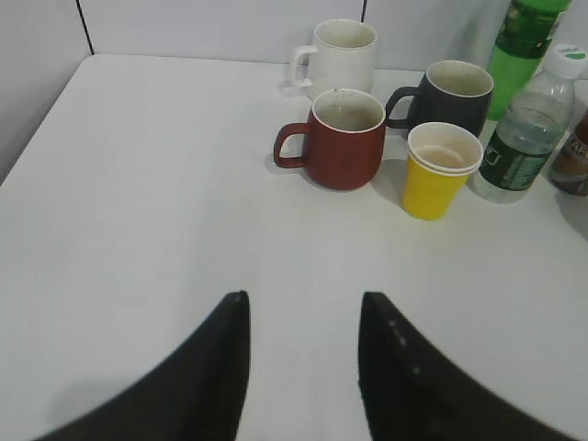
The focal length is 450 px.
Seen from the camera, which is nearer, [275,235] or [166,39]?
[275,235]

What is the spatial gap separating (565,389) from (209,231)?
0.332 meters

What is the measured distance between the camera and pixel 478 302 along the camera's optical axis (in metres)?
0.409

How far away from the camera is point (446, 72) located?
549 millimetres

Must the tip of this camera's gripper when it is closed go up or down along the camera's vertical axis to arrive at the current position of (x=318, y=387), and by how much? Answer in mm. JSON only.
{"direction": "down", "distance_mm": 104}

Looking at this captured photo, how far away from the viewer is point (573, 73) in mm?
394

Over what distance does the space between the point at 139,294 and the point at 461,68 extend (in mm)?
441

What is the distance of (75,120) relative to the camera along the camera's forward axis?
1.821 feet

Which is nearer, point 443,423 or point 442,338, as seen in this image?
point 443,423

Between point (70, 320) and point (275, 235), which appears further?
point (275, 235)

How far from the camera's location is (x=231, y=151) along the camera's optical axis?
0.536m

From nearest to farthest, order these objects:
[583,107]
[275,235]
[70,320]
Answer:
[70,320], [275,235], [583,107]

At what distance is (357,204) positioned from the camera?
487 millimetres

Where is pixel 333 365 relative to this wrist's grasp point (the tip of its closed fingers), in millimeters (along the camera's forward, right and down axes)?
(240, 28, 92)

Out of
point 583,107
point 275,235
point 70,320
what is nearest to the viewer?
point 70,320

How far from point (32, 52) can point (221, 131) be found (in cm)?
26.0

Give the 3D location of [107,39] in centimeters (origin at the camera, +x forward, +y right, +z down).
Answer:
(65.7, -26.8, -23.8)

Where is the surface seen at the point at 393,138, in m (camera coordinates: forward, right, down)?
(0.573, 0.126, -0.085)

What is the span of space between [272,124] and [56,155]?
0.252 m

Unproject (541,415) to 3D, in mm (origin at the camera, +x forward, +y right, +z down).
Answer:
(342, 186, 158)

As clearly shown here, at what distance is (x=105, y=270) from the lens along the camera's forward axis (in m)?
0.408

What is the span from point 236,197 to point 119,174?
0.132 metres

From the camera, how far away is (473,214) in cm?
48.7

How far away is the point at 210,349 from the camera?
0.087 metres

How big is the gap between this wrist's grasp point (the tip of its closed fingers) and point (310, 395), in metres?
0.248

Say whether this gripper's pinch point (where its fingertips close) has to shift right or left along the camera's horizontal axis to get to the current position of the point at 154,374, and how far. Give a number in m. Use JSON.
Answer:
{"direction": "left", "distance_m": 0.027}

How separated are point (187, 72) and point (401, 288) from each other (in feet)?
1.424
